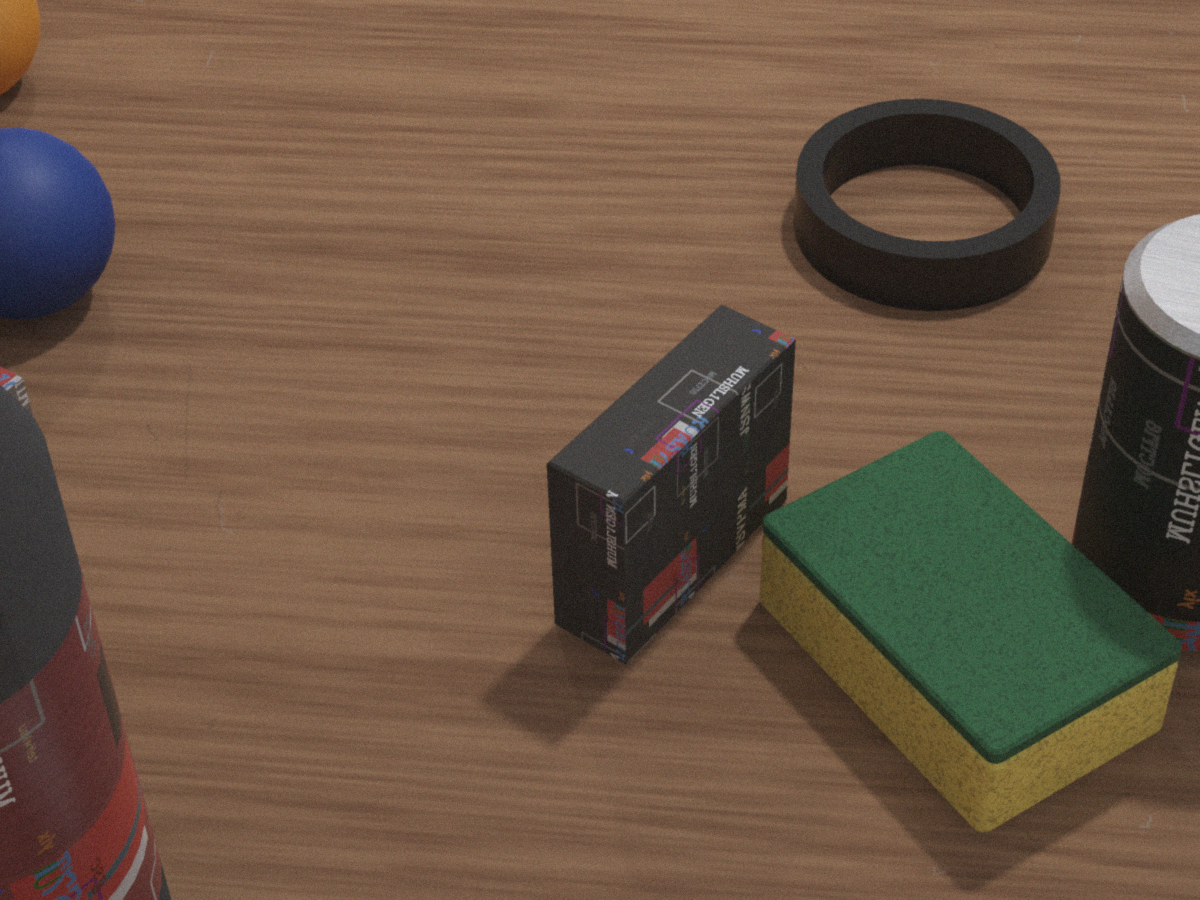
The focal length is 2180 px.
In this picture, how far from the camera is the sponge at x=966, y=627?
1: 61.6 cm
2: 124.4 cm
1: 61.6 cm
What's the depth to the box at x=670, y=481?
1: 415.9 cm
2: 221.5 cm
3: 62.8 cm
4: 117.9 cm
3: 62.8 cm
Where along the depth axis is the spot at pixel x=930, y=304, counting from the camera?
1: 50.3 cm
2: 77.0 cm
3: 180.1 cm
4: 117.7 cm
2: 77.0 cm
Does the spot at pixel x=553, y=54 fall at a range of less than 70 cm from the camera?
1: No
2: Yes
1: No
